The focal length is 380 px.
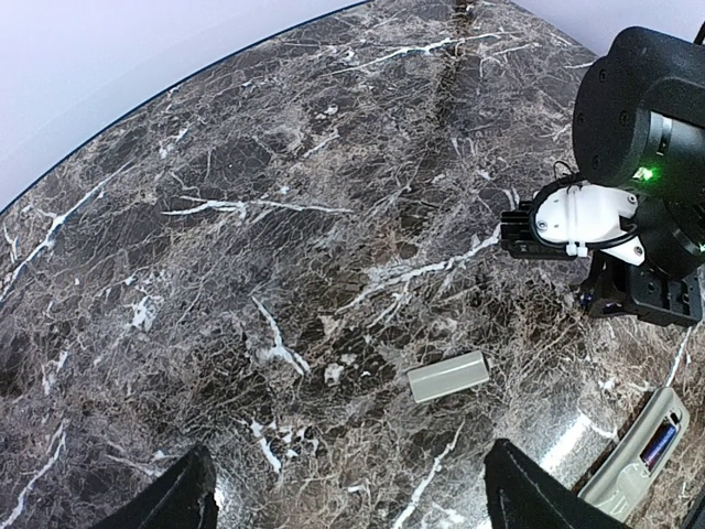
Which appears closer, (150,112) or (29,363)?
(29,363)

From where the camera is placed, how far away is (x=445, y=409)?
245mm

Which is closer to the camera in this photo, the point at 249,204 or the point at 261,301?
the point at 261,301

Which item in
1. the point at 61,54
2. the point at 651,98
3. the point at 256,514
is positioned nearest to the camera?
the point at 651,98

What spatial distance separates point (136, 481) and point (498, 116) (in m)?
0.478

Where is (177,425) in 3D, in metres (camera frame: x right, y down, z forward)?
(-0.120, 0.115, 0.239)

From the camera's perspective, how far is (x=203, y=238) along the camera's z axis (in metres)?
0.303

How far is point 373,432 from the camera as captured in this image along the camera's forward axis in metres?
0.240

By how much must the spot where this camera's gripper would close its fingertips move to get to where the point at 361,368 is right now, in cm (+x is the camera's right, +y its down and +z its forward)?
(1.1, 1.8, 16.6)

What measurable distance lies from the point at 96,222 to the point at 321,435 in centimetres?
28.4

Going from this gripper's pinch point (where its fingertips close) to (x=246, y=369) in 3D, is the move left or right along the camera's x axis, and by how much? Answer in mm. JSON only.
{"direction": "left", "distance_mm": 72}

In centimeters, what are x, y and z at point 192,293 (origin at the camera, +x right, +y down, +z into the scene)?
(-11.9, 2.2, 28.2)

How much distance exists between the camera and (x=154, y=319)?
0.273 meters

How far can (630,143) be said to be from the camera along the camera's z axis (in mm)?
107

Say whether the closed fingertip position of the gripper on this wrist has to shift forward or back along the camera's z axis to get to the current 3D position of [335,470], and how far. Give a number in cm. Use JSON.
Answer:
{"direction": "forward", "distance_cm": 13.6}

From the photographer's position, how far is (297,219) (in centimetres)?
31.0

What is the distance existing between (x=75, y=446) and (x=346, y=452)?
218mm

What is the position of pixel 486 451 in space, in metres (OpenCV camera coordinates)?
(0.101, 0.130, 0.231)

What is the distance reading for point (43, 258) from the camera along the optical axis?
297 millimetres

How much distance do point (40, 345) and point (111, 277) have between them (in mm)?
99

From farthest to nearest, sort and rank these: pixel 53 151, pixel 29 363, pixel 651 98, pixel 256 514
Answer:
pixel 53 151 → pixel 29 363 → pixel 256 514 → pixel 651 98

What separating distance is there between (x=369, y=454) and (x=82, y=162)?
413mm

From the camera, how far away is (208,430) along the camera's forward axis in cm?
23.9

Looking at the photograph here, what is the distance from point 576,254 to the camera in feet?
0.640

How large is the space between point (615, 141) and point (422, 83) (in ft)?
1.023

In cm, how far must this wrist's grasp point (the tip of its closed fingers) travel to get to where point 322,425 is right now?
16.0
